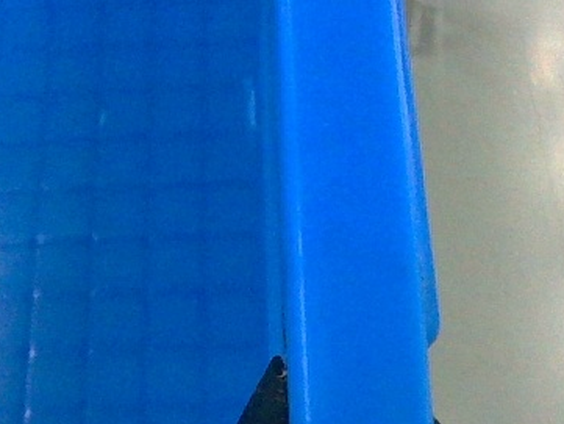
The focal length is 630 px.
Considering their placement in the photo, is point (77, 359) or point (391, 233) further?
point (77, 359)

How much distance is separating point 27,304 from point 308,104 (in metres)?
0.19

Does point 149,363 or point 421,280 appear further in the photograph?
point 149,363

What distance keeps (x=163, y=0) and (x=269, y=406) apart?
22.7cm

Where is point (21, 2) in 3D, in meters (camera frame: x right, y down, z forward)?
(-0.111, -0.089, 0.265)

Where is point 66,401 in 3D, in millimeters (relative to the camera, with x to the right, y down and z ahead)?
(-77, 68, 220)

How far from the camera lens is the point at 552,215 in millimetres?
1835

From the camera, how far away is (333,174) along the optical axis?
0.08 m

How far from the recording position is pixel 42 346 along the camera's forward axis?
22.7cm

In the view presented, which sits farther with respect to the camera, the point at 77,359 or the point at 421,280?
the point at 77,359

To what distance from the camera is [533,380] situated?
4.357 ft

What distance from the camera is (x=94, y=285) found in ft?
0.77

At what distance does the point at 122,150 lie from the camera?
24.9 cm

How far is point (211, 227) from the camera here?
9.44 inches

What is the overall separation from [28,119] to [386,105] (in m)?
0.21

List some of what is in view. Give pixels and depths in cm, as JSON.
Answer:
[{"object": "box", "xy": [8, 262], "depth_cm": 23.6}]

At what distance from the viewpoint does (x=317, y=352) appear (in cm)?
7.1
